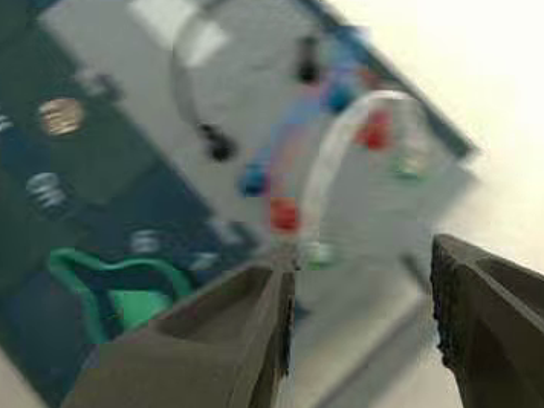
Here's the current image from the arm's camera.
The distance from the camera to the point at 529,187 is 289 millimeters.
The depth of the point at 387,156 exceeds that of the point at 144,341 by 172 millimeters.
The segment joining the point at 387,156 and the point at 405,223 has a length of 28 millimeters.
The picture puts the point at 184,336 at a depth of 93 millimeters.
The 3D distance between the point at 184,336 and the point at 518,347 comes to 48 millimeters.
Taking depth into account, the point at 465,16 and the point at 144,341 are 264 millimeters apart.
